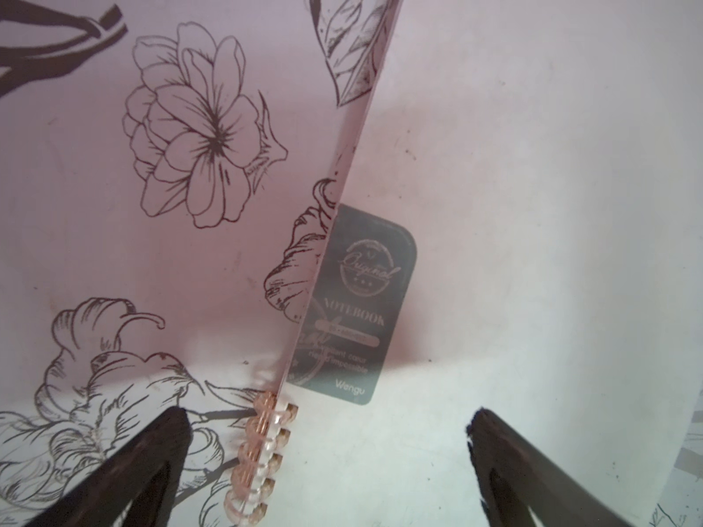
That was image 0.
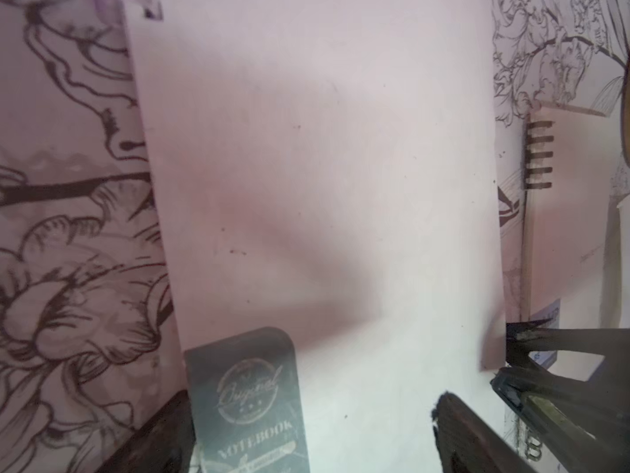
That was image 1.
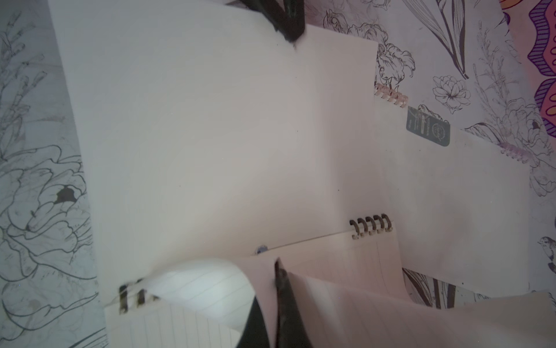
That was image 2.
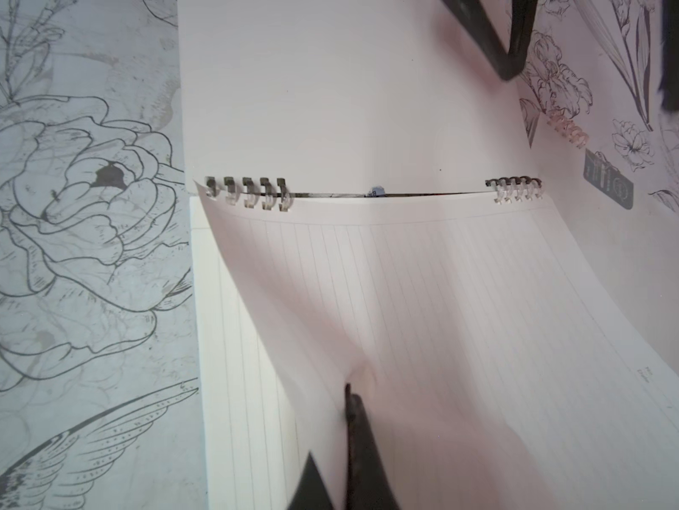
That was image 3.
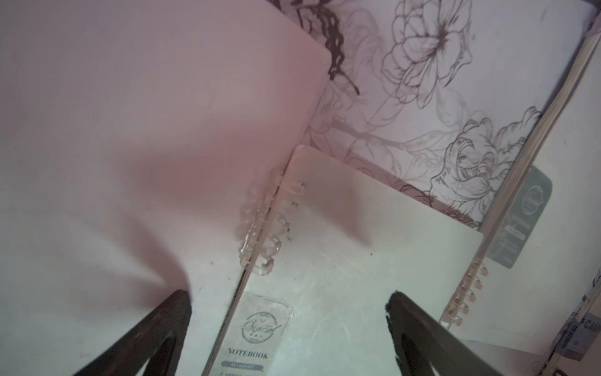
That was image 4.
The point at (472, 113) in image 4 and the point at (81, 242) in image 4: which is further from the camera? I think the point at (472, 113) in image 4.
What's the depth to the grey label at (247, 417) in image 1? It's 100 millimetres away.
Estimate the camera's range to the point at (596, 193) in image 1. 286 millimetres, roughly.
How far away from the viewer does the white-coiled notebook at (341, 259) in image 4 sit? The depth is 123 millimetres.
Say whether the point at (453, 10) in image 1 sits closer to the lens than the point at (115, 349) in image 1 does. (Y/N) N
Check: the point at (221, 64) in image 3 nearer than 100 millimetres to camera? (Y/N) N
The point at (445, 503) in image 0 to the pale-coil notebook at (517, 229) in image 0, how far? 109 millimetres or so.
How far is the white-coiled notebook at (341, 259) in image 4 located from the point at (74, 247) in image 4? It comes to 120 millimetres.
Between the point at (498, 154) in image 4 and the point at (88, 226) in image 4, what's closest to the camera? The point at (88, 226) in image 4 is nearer the lens.
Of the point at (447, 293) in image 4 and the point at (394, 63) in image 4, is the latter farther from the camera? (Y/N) N
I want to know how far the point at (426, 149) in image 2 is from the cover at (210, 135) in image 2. Around 257 millimetres, point to point.
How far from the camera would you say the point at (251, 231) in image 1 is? The camera is 95 millimetres from the point at (251, 231) in image 1.
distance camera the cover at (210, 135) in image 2 I'd estimate 161 millimetres.
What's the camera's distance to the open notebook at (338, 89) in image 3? Estimated at 187 millimetres.
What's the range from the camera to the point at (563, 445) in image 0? Roughly 134 millimetres.
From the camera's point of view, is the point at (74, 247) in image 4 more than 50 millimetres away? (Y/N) Y
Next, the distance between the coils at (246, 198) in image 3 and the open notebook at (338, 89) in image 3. Around 91 millimetres, point to point.
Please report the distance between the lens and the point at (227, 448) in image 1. Close to 97 millimetres.
